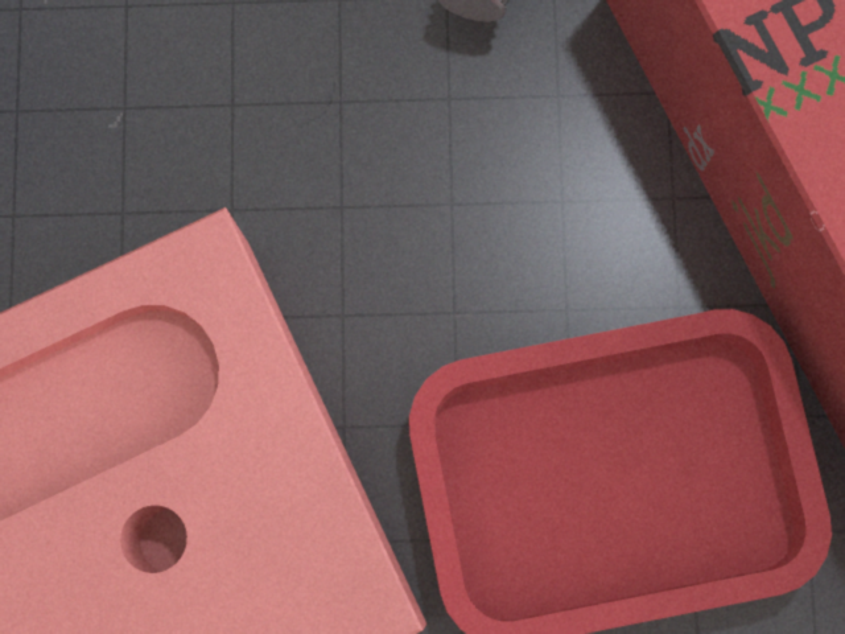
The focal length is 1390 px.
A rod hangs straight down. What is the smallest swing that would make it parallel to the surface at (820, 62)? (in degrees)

90

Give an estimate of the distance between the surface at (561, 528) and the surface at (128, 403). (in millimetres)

81

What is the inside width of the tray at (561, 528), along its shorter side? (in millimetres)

42

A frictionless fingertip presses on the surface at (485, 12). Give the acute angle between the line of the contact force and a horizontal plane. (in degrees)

0

